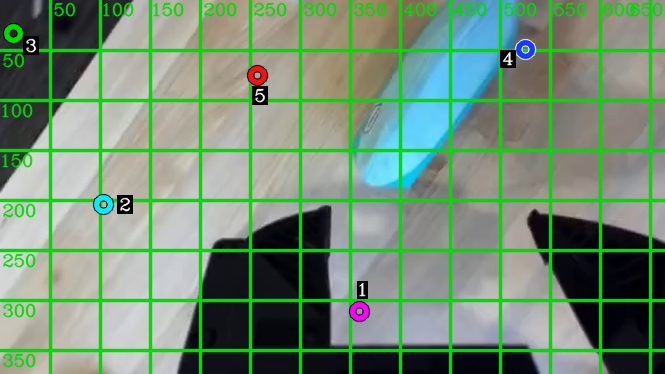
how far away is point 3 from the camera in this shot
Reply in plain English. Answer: Point 3 is at a depth of 1.530 metres.
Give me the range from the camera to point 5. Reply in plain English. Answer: In camera coordinates, point 5 has a depth of 0.486 metres.
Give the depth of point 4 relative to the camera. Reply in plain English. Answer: The distance between the lens and point 4 is 0.449 metres.
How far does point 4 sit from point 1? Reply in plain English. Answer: Taking depth into account, point 1 and point 4 are 0.327 metres apart.
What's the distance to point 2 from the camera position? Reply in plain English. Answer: Measured from the camera, point 2 is 0.502 metres away.
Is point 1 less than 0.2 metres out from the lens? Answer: No
